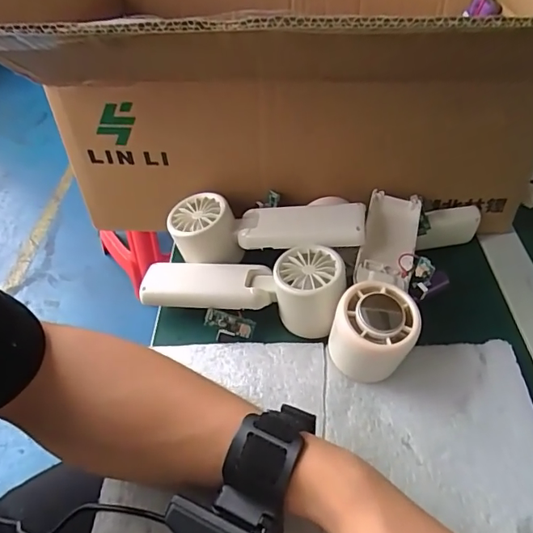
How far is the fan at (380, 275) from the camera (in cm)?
37.4
